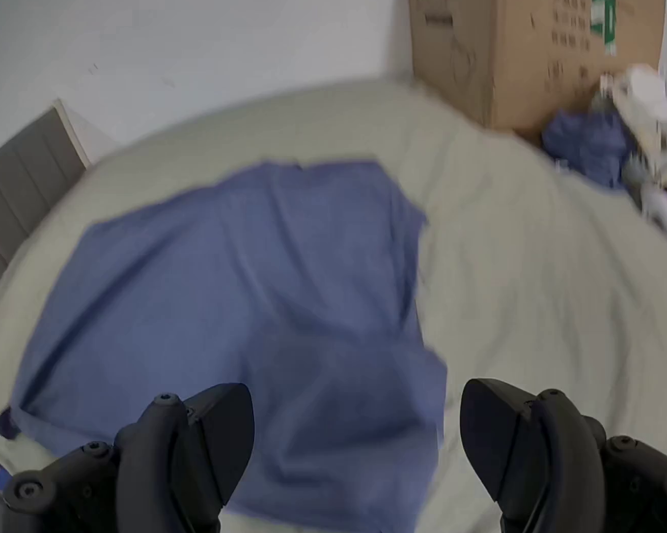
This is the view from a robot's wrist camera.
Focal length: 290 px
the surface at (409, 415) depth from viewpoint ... 19.2 centimeters
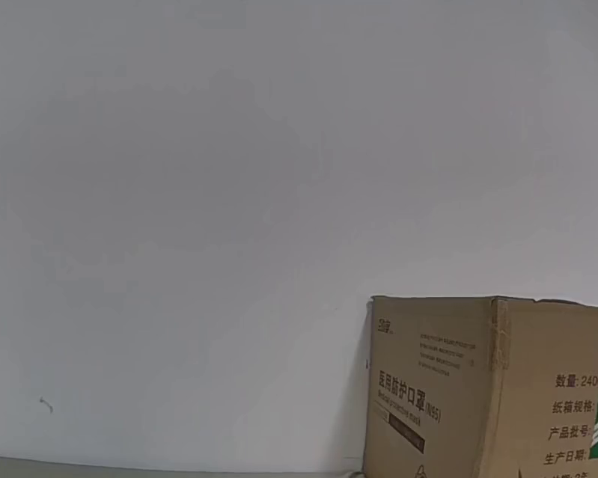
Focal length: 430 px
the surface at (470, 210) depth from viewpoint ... 125.0 centimeters
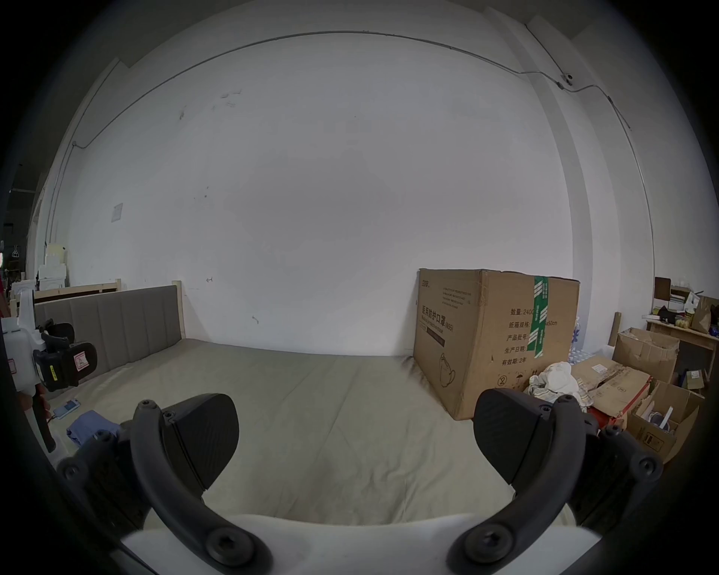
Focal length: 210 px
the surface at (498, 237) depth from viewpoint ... 114.5 centimeters
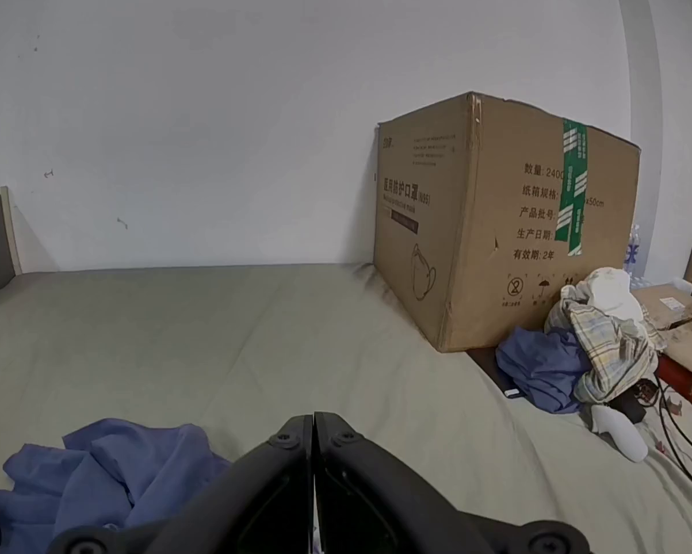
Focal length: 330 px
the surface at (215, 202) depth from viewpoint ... 104.4 centimeters
